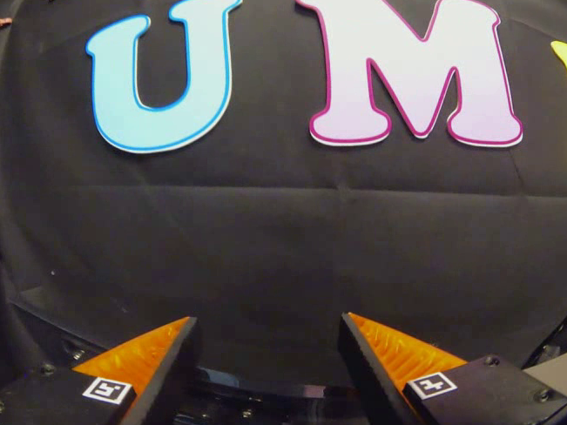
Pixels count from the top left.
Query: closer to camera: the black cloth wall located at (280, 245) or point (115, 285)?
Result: That's the black cloth wall located at (280, 245).
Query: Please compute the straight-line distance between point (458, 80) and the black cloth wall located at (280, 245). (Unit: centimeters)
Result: I get 41.1 cm.
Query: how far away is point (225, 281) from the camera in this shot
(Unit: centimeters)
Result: About 49.1 cm.
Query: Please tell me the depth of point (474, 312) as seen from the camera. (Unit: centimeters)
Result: Point (474, 312) sits about 43.2 cm away.
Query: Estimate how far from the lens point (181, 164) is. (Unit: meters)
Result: 0.435 m, roughly.
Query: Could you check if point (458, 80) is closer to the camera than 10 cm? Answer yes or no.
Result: no
